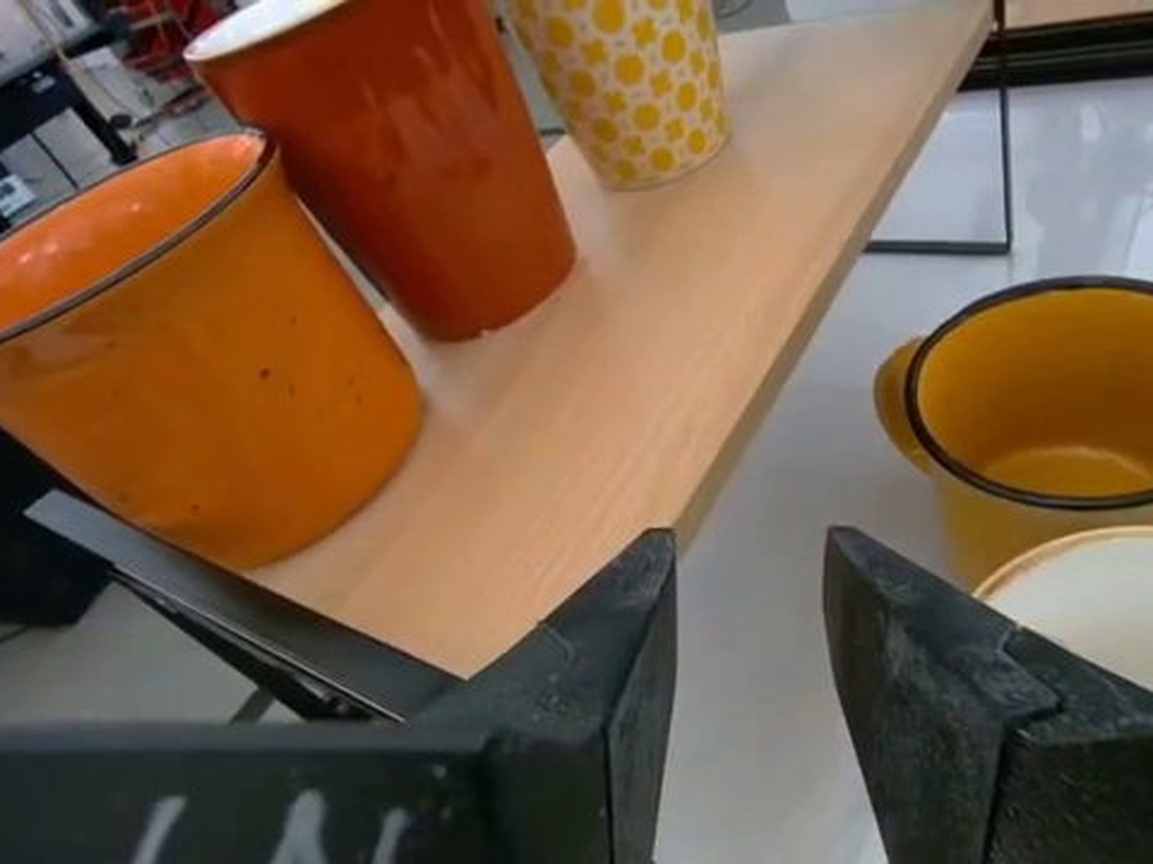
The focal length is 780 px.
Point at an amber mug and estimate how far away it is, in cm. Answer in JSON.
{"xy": [154, 332], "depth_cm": 18.5}
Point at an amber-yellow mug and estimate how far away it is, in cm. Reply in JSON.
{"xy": [1077, 406], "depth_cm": 32.2}
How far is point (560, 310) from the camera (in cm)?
30.1
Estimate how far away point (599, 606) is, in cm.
8.0
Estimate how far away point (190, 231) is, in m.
0.179
